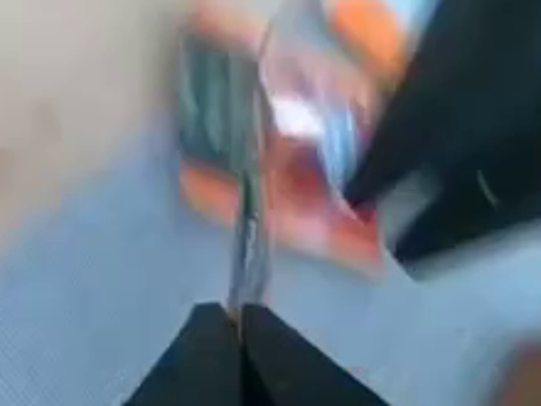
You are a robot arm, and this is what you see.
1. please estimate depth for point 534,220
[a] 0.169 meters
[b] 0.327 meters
[a]
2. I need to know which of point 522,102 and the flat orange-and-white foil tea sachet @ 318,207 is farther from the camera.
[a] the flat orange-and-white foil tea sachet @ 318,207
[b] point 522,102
[a]
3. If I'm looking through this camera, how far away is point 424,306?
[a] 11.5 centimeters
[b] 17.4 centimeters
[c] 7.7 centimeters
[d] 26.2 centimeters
[d]
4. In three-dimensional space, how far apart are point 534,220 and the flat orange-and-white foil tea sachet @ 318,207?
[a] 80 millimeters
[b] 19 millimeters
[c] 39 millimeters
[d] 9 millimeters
[a]
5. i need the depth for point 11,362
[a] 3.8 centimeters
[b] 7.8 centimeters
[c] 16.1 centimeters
[c]
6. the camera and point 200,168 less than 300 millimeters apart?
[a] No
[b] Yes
[b]
